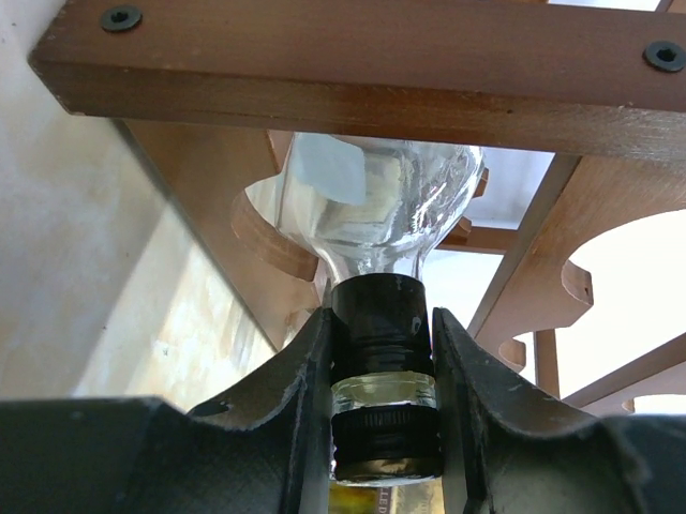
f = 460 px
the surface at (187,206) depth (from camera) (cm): 15.4
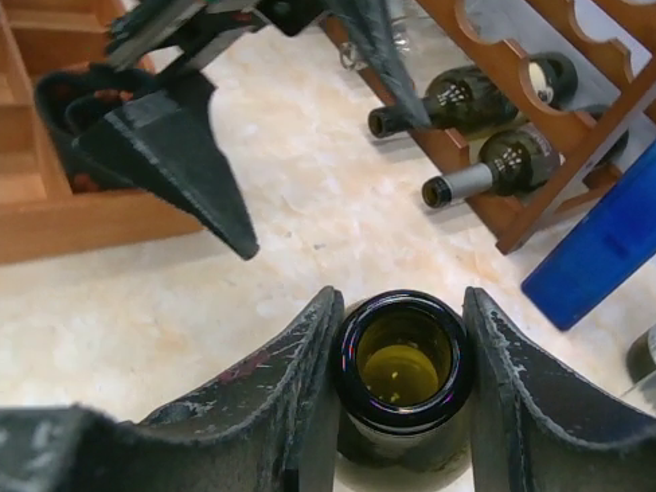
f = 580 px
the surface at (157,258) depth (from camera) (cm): 42.2
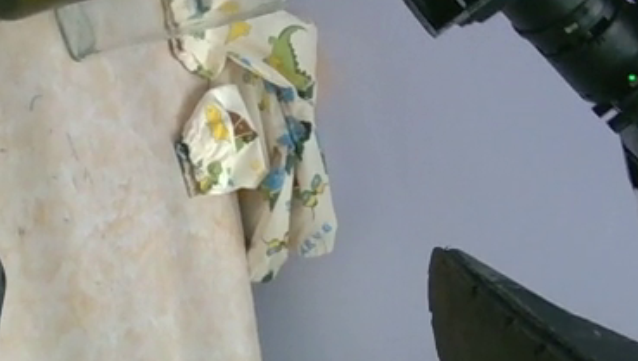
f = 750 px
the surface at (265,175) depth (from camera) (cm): 90.1
